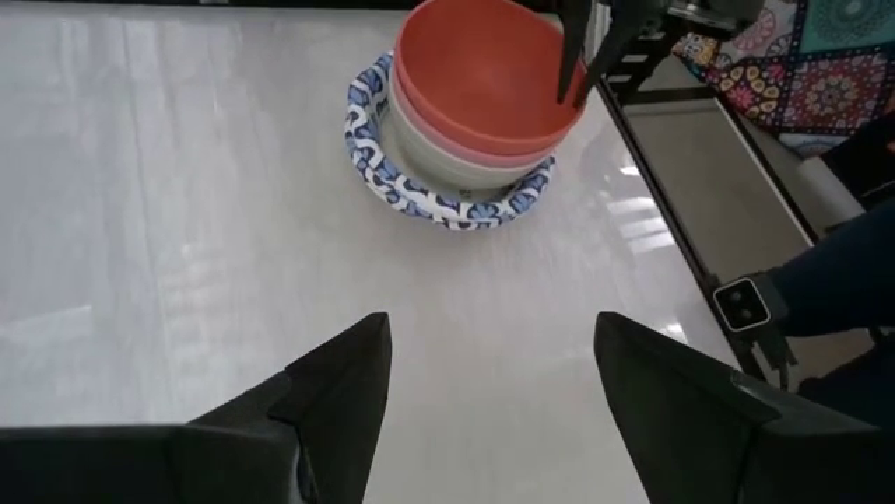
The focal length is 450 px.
From the tips of the fingers, how far is it to the pink bowl seen at (490, 160) (centimetres)? Leave out the unit.
=> 24.2
fingertips to the blue-patterned white bowl seen at (462, 214), forward component along the tool axis only (centimetres)? Leave out the unit.
=> 24.7
